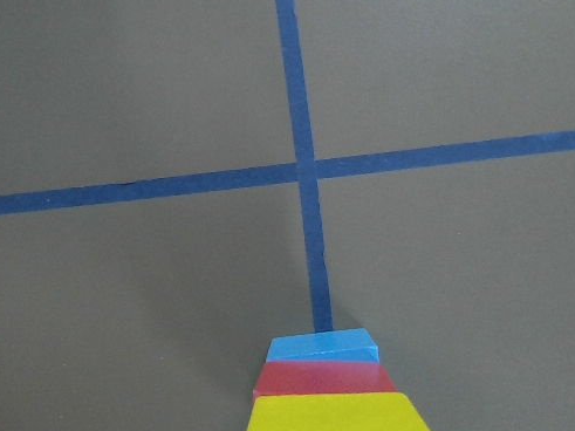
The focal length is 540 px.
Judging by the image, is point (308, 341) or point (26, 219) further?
point (26, 219)

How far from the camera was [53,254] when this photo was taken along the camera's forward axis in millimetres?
289

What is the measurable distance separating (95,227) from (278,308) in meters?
0.105

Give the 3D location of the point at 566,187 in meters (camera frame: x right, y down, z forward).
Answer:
(0.144, -0.014, 0.276)

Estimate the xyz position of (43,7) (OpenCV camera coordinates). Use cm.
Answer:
(-12.9, -11.1, 29.3)

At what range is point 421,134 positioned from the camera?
11.05 inches

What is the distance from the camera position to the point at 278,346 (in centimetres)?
26.0

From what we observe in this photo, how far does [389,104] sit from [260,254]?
0.103m

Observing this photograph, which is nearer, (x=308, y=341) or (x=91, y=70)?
(x=308, y=341)

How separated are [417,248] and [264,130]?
101 millimetres

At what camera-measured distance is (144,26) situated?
290 mm

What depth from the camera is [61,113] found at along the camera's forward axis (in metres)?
0.291

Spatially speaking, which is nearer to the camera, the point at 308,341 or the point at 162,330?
the point at 308,341

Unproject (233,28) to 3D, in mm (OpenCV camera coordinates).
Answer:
(-28, -98, 287)

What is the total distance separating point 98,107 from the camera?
0.951 ft

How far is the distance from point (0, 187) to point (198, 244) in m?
0.109

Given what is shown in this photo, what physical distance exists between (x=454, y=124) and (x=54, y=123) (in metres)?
0.210

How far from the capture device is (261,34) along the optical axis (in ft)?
0.940

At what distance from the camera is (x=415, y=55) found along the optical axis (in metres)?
0.282

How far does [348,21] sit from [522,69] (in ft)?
0.308

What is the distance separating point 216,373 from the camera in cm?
28.3
